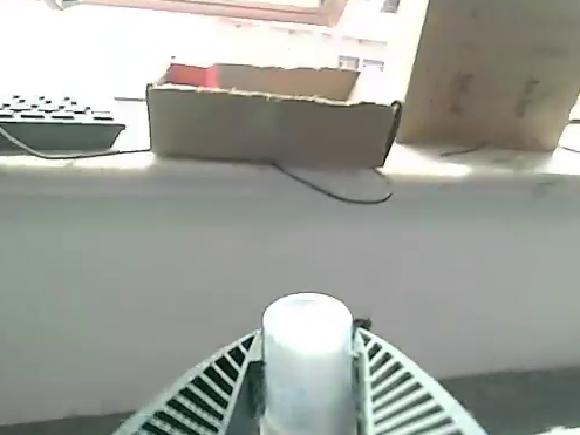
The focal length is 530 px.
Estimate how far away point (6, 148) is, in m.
0.43
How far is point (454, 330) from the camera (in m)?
0.60
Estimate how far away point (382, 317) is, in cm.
56.8
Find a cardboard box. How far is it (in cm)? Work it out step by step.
Position in the image: (266, 115)
Edges: (148, 109), (395, 121)
Size in the image = √((395 - 148)² + (121 - 109)²) = 247 px
Actual size ≈ 22.1 cm
Distance = focal length × actual size / size in the image = 530 × 22.1 / 247 = 47.4 cm
